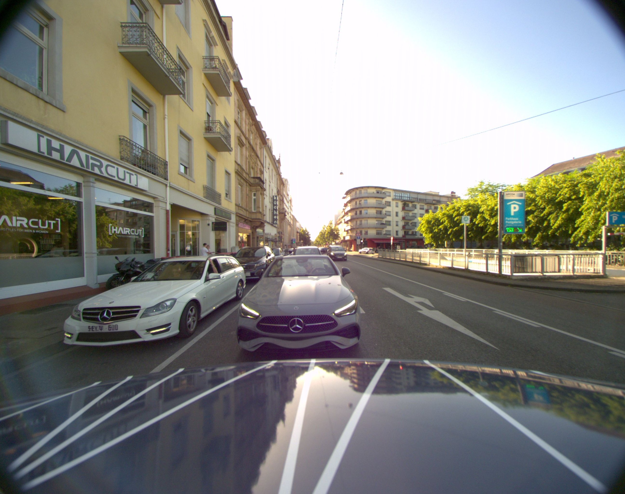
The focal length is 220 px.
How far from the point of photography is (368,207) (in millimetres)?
61033

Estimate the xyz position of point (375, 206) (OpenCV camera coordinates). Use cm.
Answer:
(1692, -1170, 5987)

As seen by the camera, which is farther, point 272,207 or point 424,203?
point 424,203

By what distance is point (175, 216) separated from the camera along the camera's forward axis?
1332cm

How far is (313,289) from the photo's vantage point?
3.80 m

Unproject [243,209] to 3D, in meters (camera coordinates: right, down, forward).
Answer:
(-6.75, -3.83, 21.02)

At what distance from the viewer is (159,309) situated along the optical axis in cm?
355

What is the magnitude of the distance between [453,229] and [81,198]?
110 feet

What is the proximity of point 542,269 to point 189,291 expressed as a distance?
1334 cm

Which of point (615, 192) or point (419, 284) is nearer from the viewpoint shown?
point (419, 284)

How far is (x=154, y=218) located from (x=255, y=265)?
4.89 m

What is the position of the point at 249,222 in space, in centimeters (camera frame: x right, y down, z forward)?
(-678, -282, 2324)

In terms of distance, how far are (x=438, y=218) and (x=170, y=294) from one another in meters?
34.7

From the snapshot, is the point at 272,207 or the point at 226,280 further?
the point at 272,207

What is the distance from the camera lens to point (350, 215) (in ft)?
226

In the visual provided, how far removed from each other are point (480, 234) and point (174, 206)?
102 ft

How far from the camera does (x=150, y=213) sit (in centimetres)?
952

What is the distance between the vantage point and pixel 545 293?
7764 mm

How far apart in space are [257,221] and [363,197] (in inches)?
1732

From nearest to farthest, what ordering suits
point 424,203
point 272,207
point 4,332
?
point 4,332 < point 272,207 < point 424,203

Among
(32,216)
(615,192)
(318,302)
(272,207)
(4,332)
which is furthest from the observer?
(272,207)

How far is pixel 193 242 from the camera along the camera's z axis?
1550 cm

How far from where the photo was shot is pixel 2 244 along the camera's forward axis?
27.7 feet
